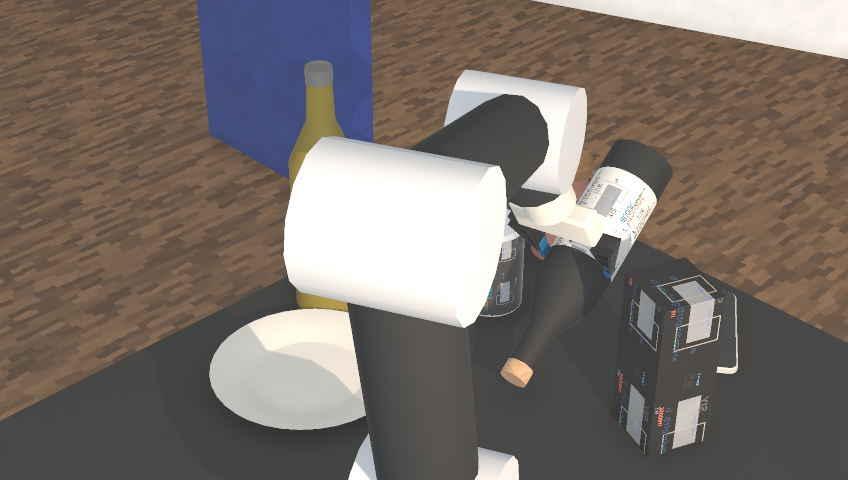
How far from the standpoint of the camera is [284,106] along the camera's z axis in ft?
10.831

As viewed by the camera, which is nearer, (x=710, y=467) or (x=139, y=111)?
(x=710, y=467)

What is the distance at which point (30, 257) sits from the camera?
122.77 inches

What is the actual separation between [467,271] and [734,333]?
2.559 feet

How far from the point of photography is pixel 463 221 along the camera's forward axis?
0.814 m

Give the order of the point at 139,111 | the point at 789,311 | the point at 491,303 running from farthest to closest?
the point at 139,111, the point at 789,311, the point at 491,303

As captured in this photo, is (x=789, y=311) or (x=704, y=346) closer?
(x=704, y=346)

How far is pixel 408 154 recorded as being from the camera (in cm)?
85.7

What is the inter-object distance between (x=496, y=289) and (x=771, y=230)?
181.8cm

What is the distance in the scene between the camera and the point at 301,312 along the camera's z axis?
1.564m

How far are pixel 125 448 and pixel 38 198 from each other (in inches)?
81.61

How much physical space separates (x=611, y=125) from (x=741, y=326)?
2136 millimetres

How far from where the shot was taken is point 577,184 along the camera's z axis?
1611mm

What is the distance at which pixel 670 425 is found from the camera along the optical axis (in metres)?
1.368

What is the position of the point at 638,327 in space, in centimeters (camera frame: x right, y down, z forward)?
(21.0, 8.6, 133.8)

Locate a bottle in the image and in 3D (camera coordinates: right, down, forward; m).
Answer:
(573, 263), at (0.160, 0.025, 1.457)

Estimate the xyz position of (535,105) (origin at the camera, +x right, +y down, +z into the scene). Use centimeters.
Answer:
(10.3, -12.4, 126.1)

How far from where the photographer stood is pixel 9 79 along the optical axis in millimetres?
3894
